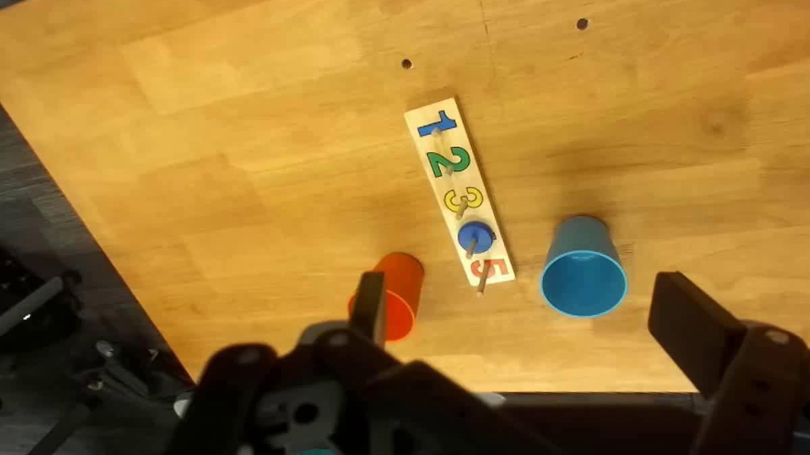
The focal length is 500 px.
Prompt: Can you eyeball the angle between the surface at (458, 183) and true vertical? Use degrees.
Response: About 89°

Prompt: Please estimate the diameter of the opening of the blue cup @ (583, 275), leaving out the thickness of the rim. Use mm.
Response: About 73 mm

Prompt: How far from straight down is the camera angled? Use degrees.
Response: About 36°

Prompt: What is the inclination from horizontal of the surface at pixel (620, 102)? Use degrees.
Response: About 0°

